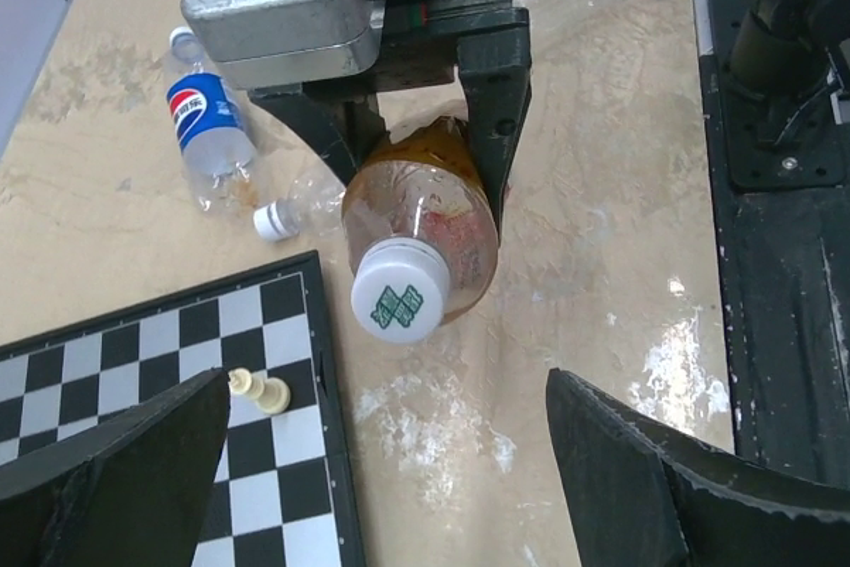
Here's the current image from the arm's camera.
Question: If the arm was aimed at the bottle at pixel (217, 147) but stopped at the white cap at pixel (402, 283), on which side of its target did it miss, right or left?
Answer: right

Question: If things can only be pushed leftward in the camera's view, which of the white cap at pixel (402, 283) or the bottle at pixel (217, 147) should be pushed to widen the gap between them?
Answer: the bottle

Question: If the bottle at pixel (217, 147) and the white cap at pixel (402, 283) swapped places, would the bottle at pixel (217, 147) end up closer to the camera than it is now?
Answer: yes

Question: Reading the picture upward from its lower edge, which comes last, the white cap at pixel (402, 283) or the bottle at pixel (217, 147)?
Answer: the bottle

